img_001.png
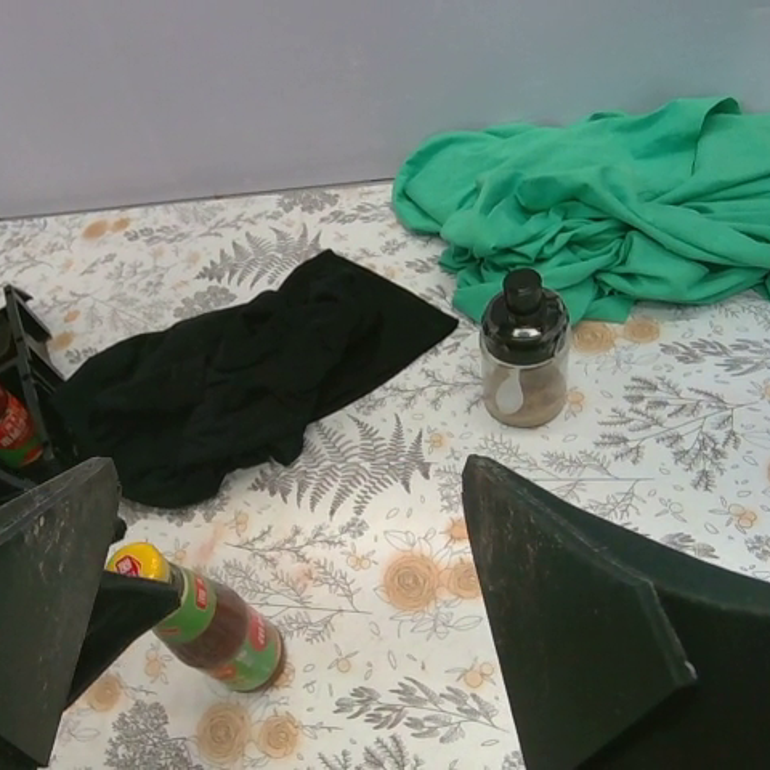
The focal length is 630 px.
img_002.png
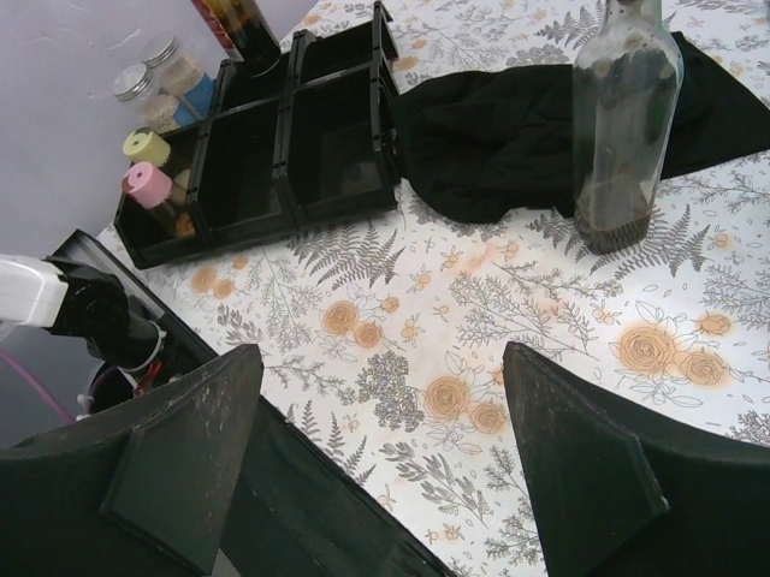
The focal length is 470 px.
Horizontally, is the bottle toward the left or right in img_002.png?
Right.
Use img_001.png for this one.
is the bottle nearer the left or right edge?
Right.
